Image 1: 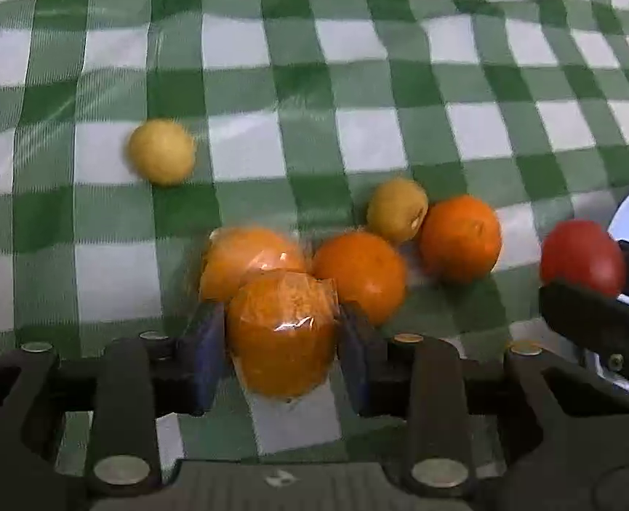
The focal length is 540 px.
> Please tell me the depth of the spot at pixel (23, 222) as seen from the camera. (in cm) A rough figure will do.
20 cm.
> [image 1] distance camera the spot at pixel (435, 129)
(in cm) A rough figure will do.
26 cm.
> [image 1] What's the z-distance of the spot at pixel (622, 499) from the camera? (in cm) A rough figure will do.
5 cm.
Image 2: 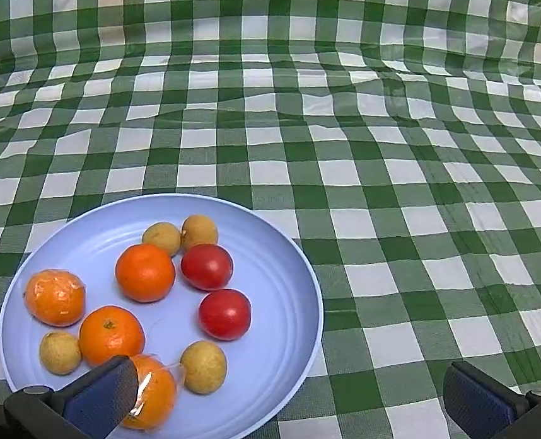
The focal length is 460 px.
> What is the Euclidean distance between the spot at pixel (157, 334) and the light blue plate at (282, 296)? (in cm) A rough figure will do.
8 cm.
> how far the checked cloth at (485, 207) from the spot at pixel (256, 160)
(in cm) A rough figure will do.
21 cm.
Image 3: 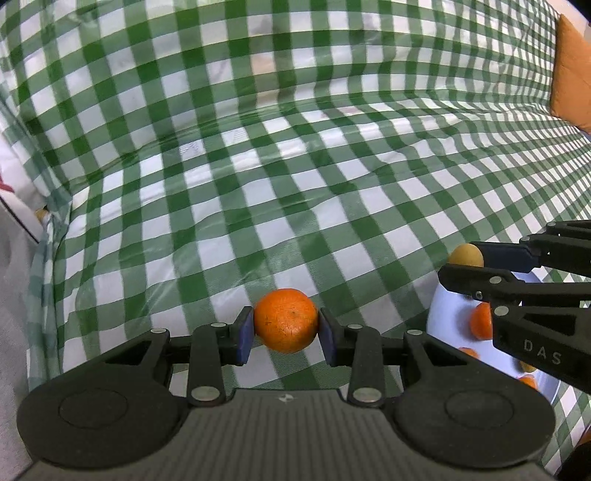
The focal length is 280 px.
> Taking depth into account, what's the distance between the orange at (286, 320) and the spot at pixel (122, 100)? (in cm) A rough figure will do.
34 cm.
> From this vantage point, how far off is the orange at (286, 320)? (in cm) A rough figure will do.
13 cm.
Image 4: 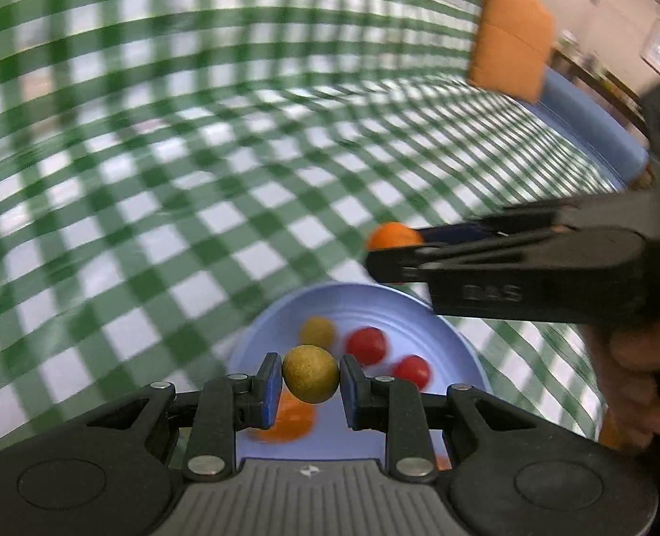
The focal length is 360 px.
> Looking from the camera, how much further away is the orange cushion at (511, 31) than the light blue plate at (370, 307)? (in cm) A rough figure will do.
51 cm.
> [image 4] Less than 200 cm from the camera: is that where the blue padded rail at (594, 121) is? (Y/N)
Y.
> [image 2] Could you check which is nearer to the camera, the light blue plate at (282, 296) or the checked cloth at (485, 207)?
The light blue plate.
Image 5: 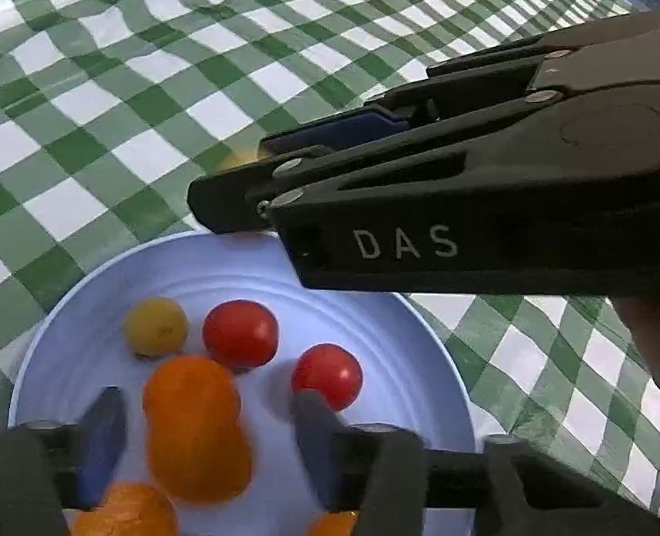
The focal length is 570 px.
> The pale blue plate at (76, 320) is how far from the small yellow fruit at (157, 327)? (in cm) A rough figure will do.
3 cm.
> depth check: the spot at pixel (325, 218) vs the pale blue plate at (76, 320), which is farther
The pale blue plate at (76, 320).
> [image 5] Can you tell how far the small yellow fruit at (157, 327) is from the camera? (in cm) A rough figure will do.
23 cm.
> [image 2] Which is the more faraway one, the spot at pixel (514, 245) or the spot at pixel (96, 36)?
The spot at pixel (96, 36).
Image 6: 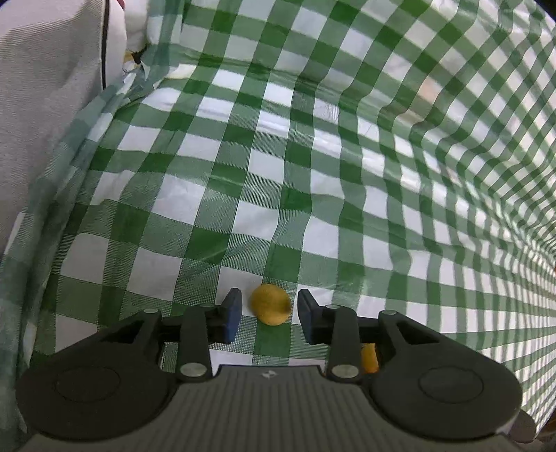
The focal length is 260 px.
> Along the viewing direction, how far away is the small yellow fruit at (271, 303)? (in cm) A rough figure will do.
17 cm.
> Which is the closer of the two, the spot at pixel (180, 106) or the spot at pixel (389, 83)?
The spot at pixel (180, 106).
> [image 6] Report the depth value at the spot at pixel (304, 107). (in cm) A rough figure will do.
28 cm.
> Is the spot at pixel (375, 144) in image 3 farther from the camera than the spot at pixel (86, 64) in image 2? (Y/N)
N.
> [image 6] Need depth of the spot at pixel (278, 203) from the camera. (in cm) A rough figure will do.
21 cm.
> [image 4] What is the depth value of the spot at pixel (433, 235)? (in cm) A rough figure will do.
20 cm.
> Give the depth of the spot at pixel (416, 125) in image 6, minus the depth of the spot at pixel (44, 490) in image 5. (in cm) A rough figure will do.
24 cm.
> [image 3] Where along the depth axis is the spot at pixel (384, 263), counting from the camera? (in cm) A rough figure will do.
26 cm.
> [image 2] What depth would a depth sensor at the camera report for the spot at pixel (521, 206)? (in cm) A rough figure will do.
39 cm.
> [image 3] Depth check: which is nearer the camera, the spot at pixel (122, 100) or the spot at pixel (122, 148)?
The spot at pixel (122, 100).
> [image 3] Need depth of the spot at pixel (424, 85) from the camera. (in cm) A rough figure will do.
42 cm.
